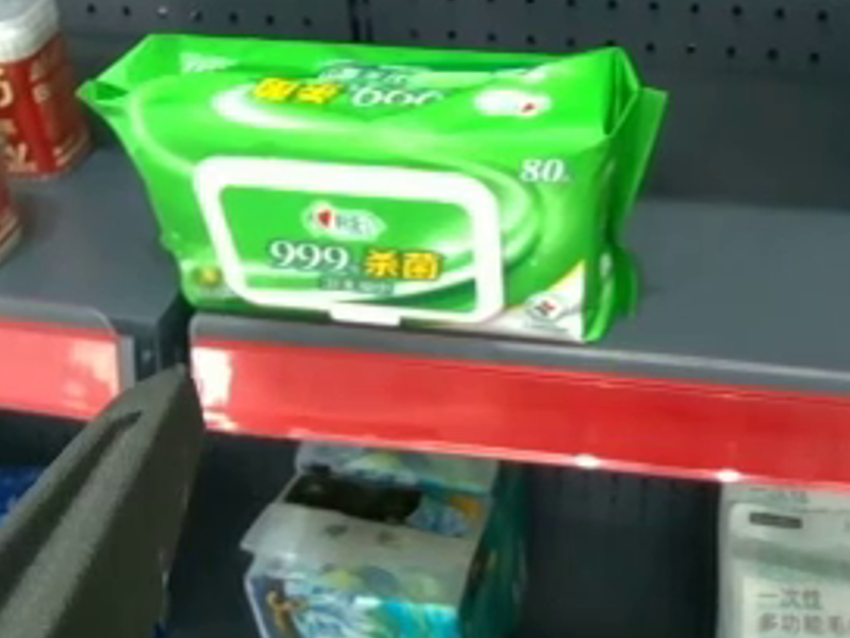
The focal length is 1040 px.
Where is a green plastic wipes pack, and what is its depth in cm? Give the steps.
Location: (389, 186)
Edge pixels: (145, 180), (633, 195)
Span in pixels = sqrt((633 - 145)^2 + (195 - 180)^2) = 488 px
Physical span: about 17.9 cm
Distance = focal length * physical span / span in pixels = 1040 * 17.9 / 488 = 38.1 cm
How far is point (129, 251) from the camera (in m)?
0.456
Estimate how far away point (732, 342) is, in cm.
41.8
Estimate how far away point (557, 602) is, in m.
0.808
